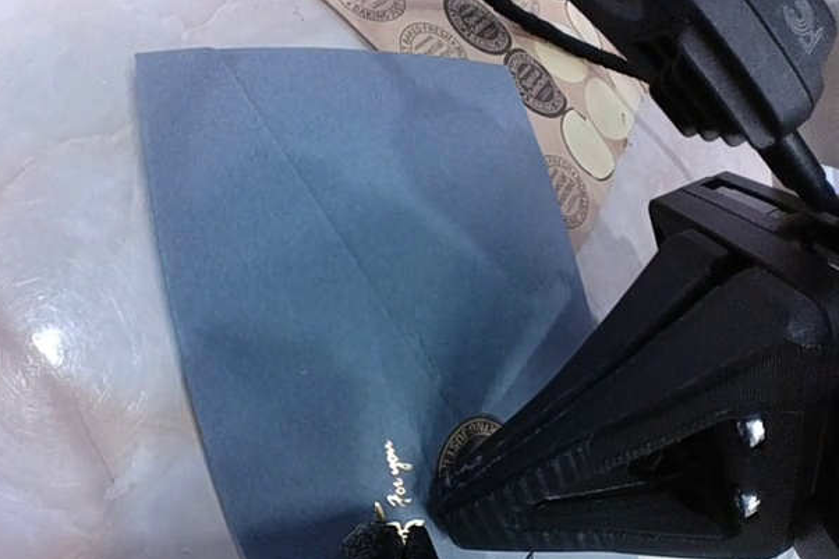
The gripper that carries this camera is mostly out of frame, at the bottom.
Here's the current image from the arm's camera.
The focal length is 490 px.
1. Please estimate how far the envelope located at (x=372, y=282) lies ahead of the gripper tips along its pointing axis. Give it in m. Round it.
Approximately 0.03 m.
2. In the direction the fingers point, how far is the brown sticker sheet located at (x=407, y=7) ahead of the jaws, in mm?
About 94 mm, forward only.
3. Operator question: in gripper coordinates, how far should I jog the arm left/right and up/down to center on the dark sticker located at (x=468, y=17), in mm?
The gripper should go 24 mm right and 108 mm up.
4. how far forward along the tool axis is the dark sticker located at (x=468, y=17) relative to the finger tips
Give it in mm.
It's 106 mm.
